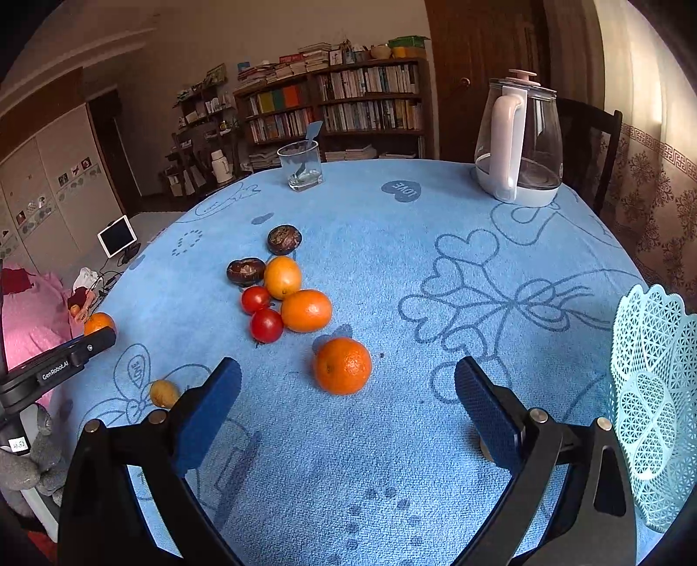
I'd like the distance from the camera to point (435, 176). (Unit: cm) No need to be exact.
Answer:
41
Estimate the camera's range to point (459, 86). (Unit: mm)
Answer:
1310
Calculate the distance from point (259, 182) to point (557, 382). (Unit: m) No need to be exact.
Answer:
0.56
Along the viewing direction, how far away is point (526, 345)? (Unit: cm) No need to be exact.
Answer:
17
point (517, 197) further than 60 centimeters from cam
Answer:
No
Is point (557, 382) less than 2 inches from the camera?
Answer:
No
